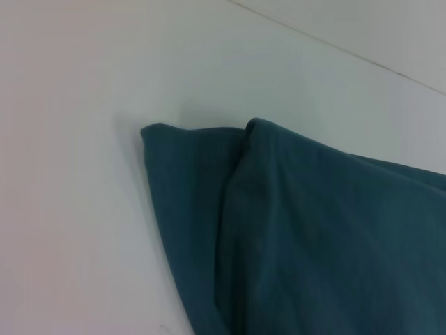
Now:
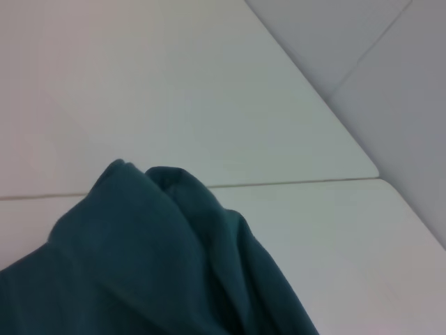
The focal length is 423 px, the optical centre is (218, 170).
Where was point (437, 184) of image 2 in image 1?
out of view
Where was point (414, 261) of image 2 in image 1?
out of view
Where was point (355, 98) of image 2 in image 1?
out of view
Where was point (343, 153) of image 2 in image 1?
out of view
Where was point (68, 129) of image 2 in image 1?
[407, 26]
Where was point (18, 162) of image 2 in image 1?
[380, 39]
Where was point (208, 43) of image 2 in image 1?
out of view
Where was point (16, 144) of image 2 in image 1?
[377, 24]
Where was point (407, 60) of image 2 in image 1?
out of view
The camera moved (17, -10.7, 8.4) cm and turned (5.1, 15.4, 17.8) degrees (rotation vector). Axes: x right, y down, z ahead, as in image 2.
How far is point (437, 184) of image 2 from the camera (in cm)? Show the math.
Same point in image 1: out of view, so can't triangulate
Estimated depth ≈ 68.3 cm
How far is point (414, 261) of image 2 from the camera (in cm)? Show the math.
Same point in image 1: out of view, so can't triangulate
Estimated depth ≈ 59.3 cm
